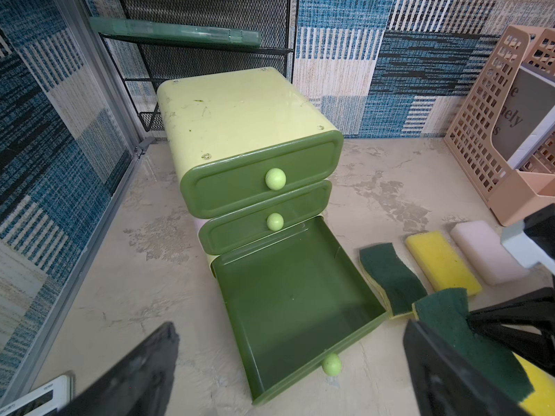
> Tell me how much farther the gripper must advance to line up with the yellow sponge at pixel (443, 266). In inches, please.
9.8
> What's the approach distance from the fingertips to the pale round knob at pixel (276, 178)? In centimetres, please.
19.2
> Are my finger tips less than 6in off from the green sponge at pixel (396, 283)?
no
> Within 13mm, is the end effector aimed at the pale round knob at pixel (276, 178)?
no
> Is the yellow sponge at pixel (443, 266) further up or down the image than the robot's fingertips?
up
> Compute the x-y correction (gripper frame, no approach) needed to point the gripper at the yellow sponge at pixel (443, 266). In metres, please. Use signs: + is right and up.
(0.256, -0.186)
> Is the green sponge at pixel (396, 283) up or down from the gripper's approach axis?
down
